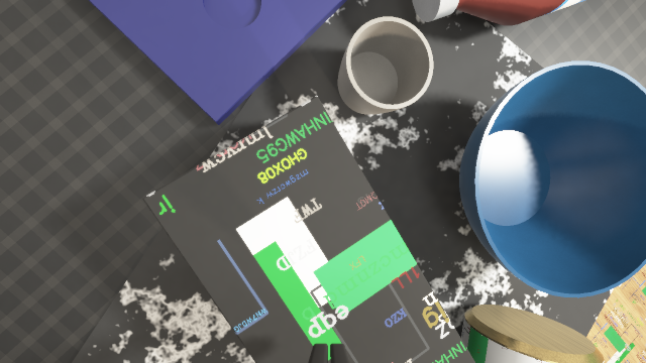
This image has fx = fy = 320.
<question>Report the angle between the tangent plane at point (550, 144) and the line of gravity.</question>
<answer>38°</answer>
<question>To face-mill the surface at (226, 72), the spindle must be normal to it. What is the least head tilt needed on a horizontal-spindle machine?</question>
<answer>90°</answer>
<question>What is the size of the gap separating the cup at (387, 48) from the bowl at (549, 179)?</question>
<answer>3.5 cm</answer>
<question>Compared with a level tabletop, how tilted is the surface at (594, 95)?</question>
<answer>68°</answer>
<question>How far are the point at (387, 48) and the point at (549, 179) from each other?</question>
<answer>15.6 cm</answer>
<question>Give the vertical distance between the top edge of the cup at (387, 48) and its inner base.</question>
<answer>3.7 cm</answer>
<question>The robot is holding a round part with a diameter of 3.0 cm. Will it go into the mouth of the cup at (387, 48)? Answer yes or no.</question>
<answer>Yes</answer>
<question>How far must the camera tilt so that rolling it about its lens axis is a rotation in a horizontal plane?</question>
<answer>9°</answer>
